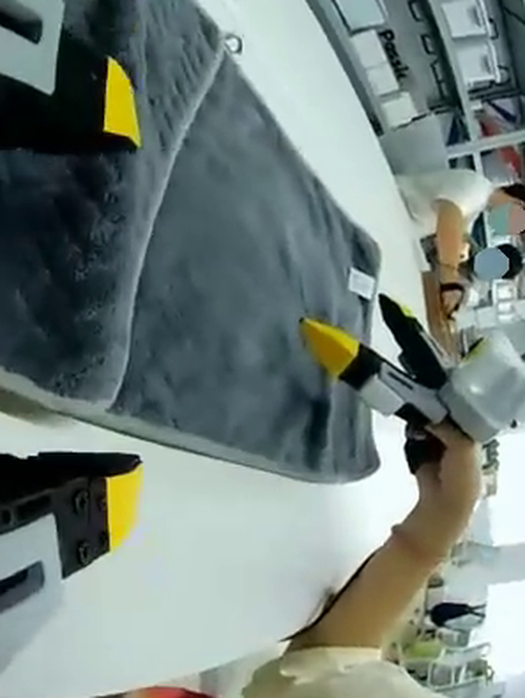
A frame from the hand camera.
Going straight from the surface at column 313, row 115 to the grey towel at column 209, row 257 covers 40 cm.
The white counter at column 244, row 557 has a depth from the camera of 22 cm.
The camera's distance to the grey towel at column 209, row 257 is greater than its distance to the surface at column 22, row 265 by 11 cm.
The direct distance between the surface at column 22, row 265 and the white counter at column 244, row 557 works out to 21 cm.
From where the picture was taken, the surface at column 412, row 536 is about 29 cm away.
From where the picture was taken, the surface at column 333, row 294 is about 40 cm away.
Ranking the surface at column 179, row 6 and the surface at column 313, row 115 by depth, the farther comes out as the surface at column 313, row 115.
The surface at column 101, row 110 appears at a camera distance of 8 cm.
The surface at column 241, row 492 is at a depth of 23 cm.
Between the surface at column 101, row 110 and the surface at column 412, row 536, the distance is 36 cm.
